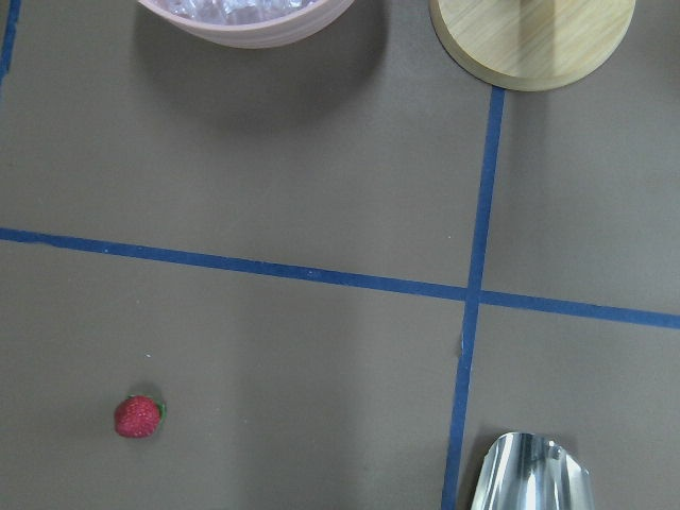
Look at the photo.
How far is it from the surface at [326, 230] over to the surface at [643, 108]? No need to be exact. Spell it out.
twenty-five centimetres
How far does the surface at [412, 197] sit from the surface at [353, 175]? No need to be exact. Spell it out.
five centimetres
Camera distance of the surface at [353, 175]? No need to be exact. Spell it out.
thirty-eight centimetres
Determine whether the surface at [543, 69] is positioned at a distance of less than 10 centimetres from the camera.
no
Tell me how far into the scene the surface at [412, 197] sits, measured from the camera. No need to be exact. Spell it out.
thirty-seven centimetres
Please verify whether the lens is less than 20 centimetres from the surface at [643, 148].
no
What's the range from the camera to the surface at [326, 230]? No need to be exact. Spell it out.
thirty-eight centimetres
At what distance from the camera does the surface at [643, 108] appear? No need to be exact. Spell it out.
thirty-six centimetres
